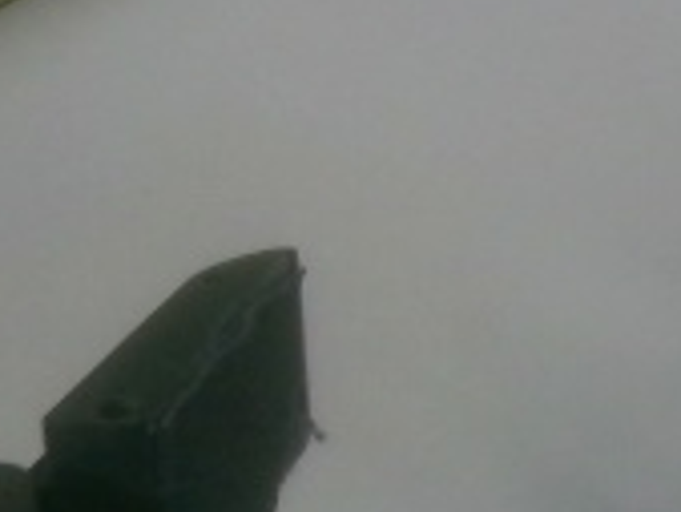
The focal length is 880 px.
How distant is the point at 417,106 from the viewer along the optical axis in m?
0.25

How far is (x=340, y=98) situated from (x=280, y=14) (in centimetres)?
6.2

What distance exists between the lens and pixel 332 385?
0.641 ft

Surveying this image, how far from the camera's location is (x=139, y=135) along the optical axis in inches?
11.26

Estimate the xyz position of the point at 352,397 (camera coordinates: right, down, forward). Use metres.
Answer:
(0.003, 0.030, 0.191)

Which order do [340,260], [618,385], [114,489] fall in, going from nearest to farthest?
[114,489] → [618,385] → [340,260]

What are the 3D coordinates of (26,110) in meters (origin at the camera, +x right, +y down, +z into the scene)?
(-0.101, -0.048, 0.316)

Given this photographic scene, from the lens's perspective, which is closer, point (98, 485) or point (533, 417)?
point (98, 485)

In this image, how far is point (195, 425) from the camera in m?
0.07

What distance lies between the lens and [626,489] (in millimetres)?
156

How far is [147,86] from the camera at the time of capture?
0.30m

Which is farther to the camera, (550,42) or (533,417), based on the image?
(550,42)

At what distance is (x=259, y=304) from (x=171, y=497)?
2.2 cm

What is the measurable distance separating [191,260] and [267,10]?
0.384ft

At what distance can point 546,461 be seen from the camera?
0.542ft

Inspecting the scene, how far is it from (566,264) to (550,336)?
0.068 feet

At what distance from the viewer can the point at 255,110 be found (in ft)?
0.91

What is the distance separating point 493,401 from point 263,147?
0.12 meters

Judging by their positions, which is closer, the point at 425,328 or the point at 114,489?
the point at 114,489

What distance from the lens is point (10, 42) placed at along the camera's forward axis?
0.35m

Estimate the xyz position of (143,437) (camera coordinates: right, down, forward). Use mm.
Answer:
(-14, 13, 69)

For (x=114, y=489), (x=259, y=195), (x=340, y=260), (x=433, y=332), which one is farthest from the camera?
(x=259, y=195)
